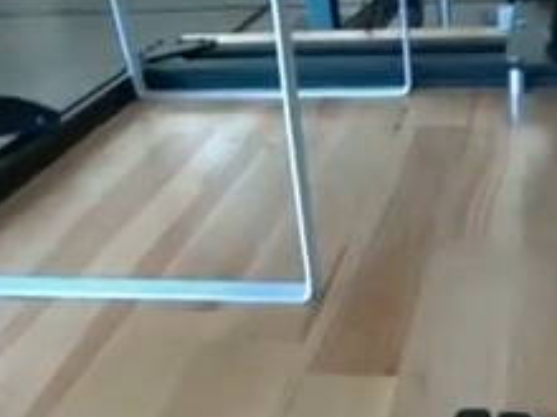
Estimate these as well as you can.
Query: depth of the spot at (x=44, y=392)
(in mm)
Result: 340 millimetres.
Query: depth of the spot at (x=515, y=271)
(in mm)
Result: 371 millimetres.
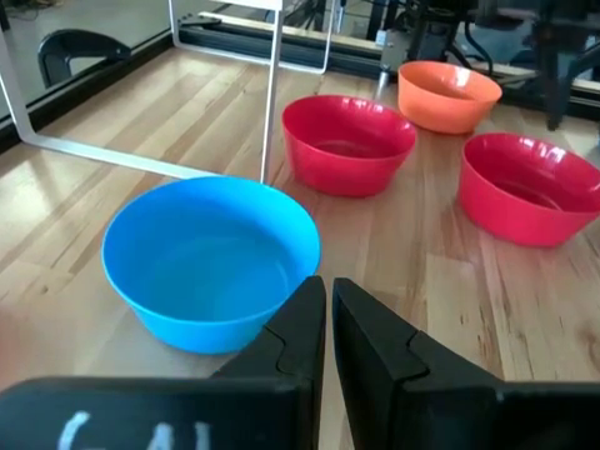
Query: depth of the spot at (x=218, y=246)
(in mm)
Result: 277 millimetres.
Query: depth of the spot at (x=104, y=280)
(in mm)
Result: 249 millimetres.
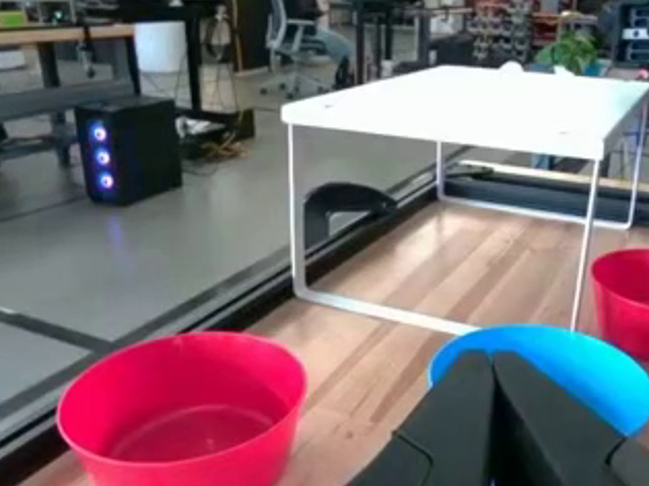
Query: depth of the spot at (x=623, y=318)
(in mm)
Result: 421 millimetres.
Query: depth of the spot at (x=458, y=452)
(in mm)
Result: 68 millimetres.
